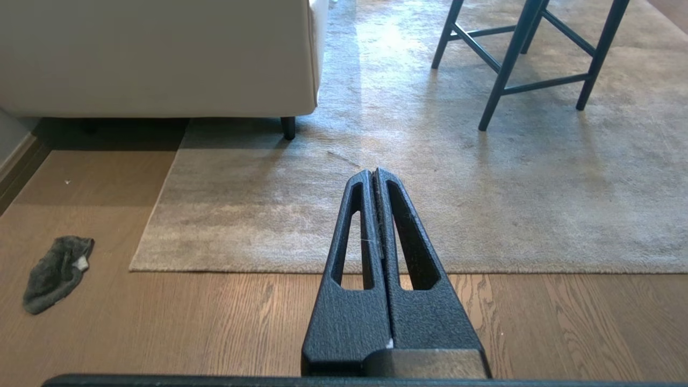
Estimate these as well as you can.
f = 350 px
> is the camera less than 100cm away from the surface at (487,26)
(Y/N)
N
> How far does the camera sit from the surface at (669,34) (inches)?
Somewhere near 57.8in.
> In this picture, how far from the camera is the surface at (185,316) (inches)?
That's 29.7in.
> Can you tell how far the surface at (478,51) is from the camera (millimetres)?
Estimated at 1060mm.
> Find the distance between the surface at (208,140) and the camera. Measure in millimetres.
1070mm or so.
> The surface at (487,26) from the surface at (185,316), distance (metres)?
Somewhere around 1.605m.
